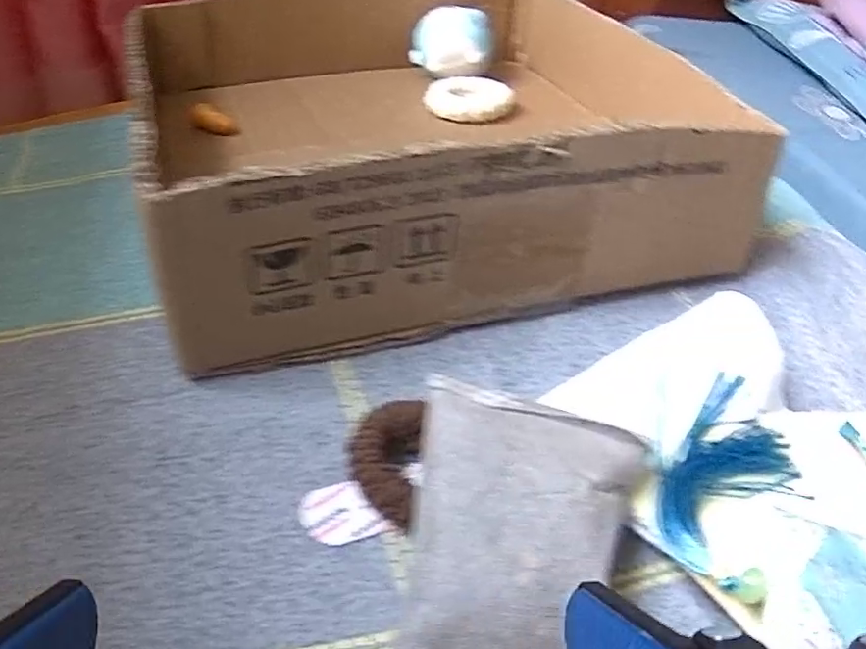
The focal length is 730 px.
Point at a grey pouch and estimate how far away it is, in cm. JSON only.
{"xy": [522, 502], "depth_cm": 18.7}
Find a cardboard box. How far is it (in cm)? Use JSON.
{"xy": [352, 219], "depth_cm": 22.6}
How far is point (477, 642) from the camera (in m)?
0.181
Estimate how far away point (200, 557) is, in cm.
21.2
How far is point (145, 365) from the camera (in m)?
0.268
